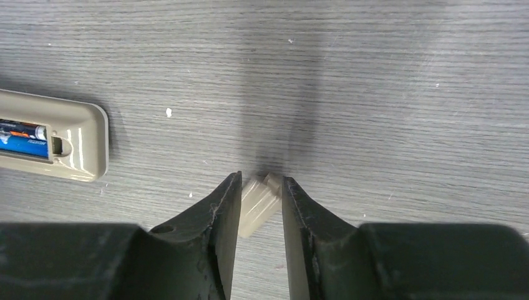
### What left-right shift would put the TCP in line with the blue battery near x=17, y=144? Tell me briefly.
Probably 14.9 cm left.

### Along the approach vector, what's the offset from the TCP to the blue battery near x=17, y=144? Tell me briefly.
Roughly 2.4 cm ahead of the tips.

